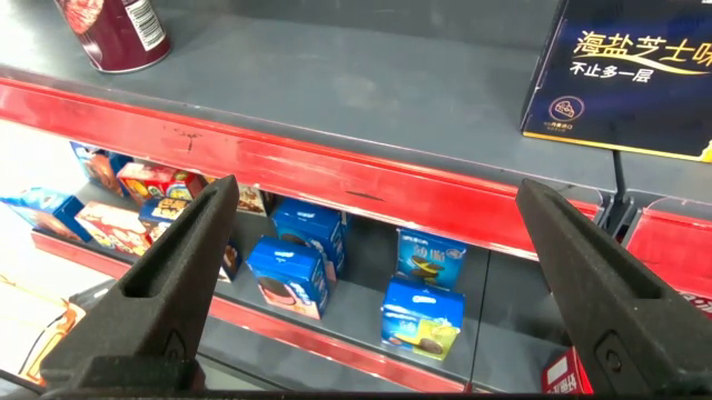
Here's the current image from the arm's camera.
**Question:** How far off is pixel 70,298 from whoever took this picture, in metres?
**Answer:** I'd say 1.005 metres.

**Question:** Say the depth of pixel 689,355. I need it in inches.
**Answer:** Estimated at 2.5 inches.

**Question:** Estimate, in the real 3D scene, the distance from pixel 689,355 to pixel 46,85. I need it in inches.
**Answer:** Looks like 15.3 inches.

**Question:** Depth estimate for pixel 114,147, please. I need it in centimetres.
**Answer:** Estimated at 28.6 centimetres.

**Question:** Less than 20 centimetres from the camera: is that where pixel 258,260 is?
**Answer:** No

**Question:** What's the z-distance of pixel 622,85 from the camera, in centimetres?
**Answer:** Pixel 622,85 sits about 18.5 centimetres away.

